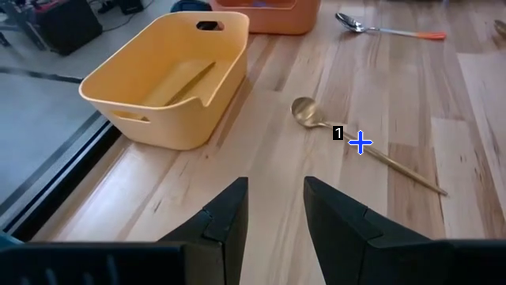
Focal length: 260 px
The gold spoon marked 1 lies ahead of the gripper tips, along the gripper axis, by 166 mm.
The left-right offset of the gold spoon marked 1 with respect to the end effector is 104 mm right.
